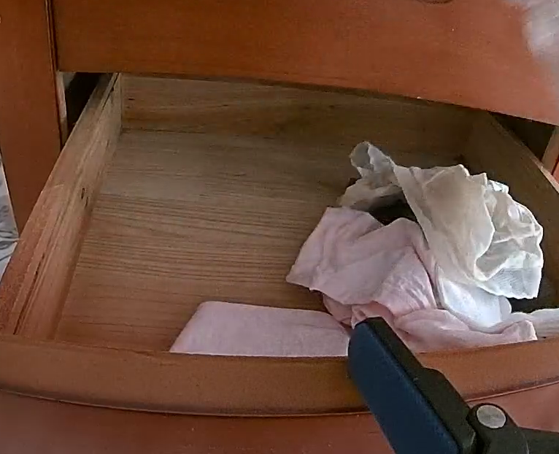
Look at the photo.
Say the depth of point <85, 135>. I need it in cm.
26 centimetres
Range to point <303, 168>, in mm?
380 millimetres
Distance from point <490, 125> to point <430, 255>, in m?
0.25 metres
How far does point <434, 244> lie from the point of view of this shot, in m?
0.22 metres
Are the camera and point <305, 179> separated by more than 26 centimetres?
yes
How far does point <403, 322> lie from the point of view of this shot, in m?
0.19 metres
